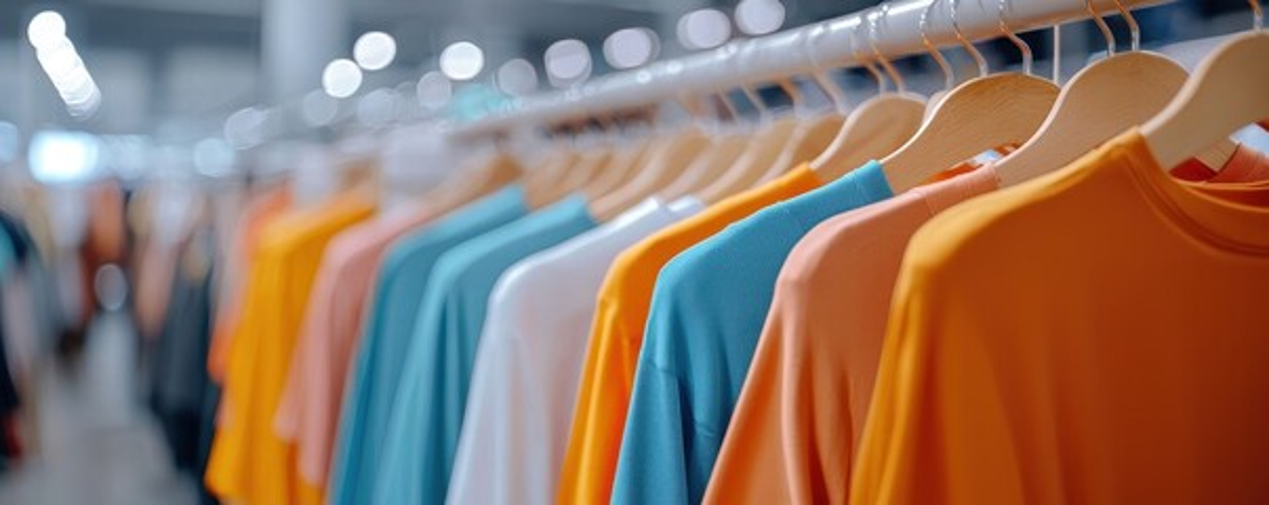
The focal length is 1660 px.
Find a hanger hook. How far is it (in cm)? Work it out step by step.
Location: (821, 72)
Edges: (811, 30), (836, 108)
Size in the image = √((836 - 811)² + (108 - 30)²) = 82 px
Real size ≈ 10.5 cm
Depth = focal length × real size / size in the image = 1660 × 10.5 / 82 = 212.6 cm
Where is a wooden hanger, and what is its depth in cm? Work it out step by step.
Location: (655, 173)
Edges: (598, 219), (703, 133)
Size in the image = √((703 - 598)² + (219 - 133)²) = 136 px
Real size ≈ 19.1 cm
Depth = focal length × real size / size in the image = 1660 × 19.1 / 136 = 233.1 cm
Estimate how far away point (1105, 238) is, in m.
1.580
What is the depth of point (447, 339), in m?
2.156
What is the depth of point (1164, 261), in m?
1.603
